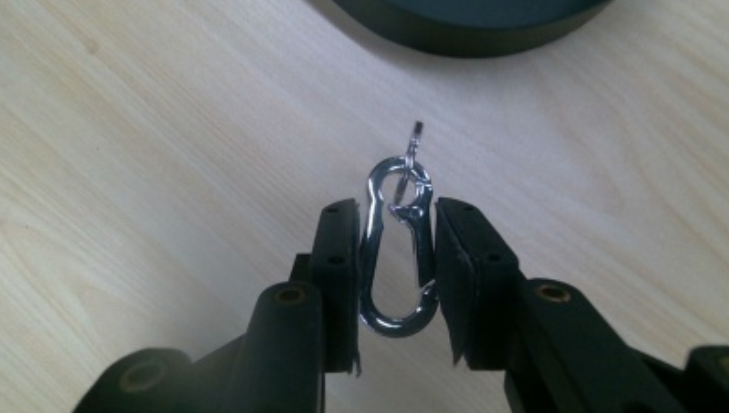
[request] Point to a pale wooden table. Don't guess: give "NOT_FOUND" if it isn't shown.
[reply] (x=141, y=172)
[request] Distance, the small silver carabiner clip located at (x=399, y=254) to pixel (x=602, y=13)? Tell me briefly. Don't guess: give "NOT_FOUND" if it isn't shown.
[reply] 12.3 cm
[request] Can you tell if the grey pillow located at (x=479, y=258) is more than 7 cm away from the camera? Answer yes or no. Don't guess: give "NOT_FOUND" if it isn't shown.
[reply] NOT_FOUND
